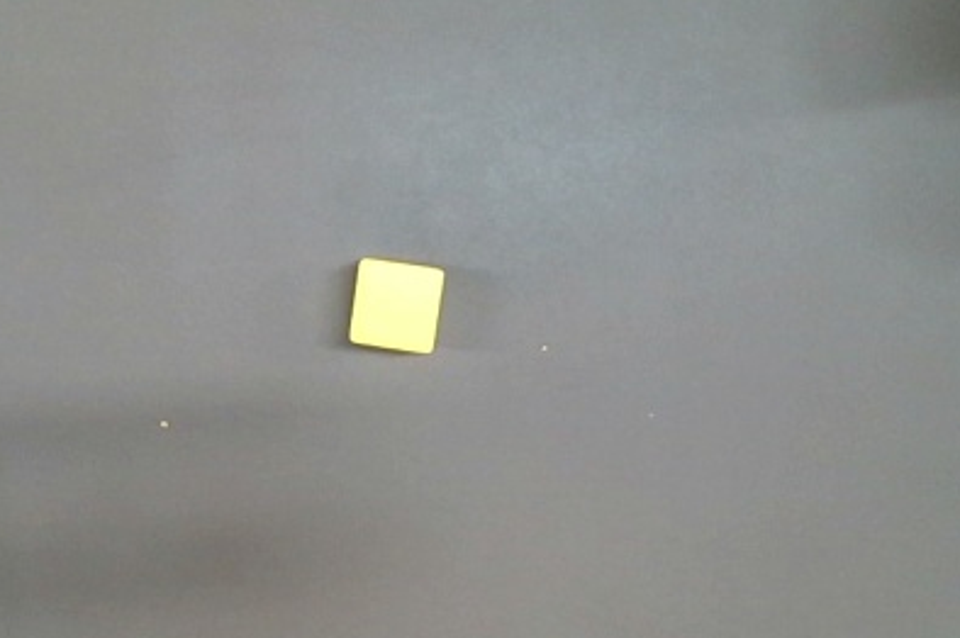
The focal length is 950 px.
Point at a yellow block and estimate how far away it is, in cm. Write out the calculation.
Pixel: (395, 300)
Edges: (353, 300), (438, 311)
Size in the image = sqrt((438 - 353)^2 + (311 - 300)^2) = 86 px
Real size ≈ 5.0 cm
Depth = focal length * real size / size in the image = 950 * 5.0 / 86 = 55.2 cm
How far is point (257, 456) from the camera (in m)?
0.60
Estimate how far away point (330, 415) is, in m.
0.59
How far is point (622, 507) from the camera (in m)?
0.60
